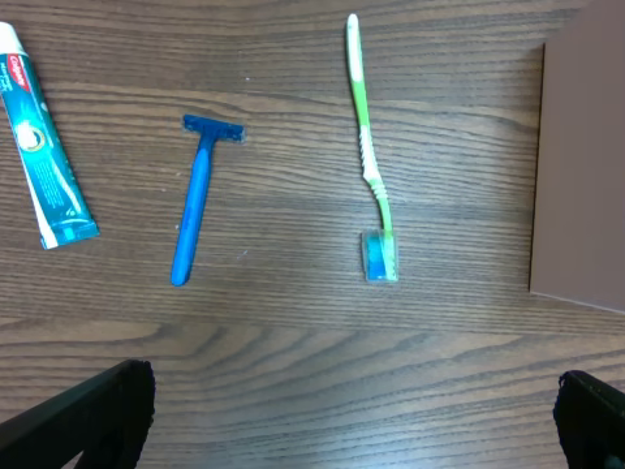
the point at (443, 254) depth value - 29 centimetres.
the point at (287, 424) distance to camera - 29 centimetres.
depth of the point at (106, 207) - 30 centimetres.
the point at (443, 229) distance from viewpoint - 29 centimetres.
